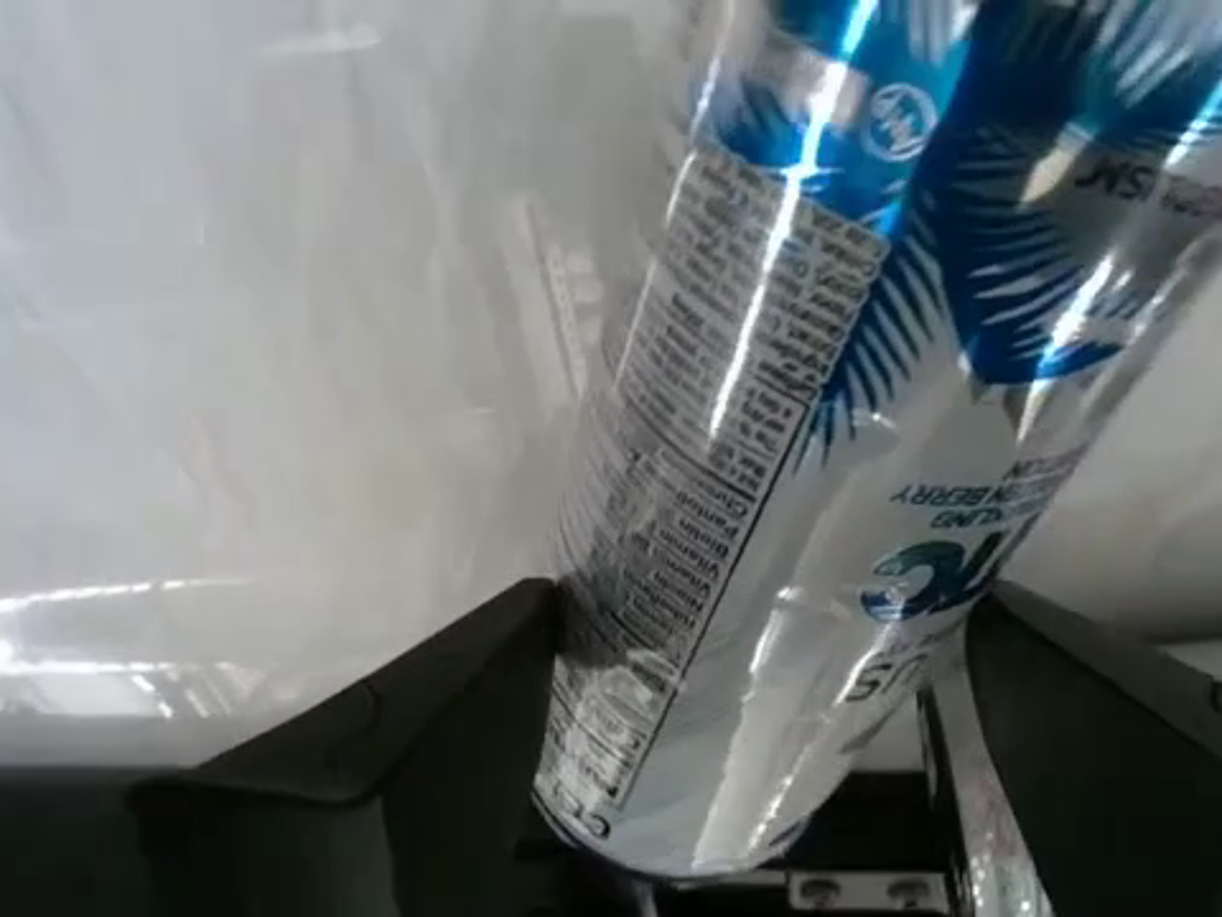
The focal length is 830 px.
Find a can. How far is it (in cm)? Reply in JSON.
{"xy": [614, 821], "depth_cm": 10.8}
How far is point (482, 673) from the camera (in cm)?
7.6
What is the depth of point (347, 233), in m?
0.12
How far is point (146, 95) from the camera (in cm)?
11.1
